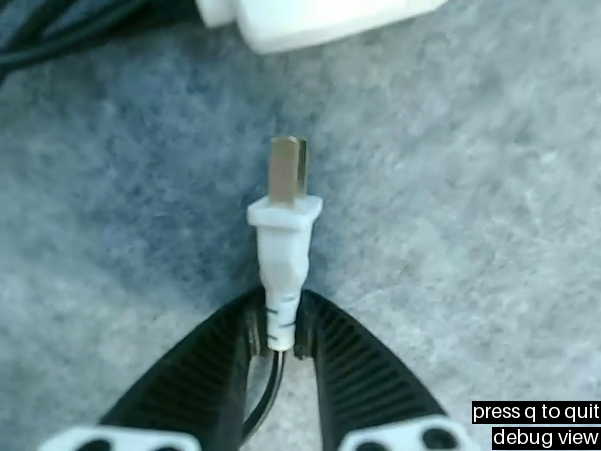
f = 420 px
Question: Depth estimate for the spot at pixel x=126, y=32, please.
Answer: 10.0 centimetres.

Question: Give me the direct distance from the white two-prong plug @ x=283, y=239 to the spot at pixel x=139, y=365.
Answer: 5.9 centimetres.

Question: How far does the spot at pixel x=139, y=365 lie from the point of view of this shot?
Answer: 12.2 centimetres.

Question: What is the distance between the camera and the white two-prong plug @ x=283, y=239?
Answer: 10.2 centimetres.

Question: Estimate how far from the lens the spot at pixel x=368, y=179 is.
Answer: 11.6 centimetres.

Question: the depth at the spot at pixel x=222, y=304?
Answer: 12.0 centimetres.

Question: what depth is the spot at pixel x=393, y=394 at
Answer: 8.7 centimetres.

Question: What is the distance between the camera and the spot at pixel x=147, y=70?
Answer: 10.6 centimetres.

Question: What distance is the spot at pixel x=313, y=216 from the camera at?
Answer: 10.3 centimetres.

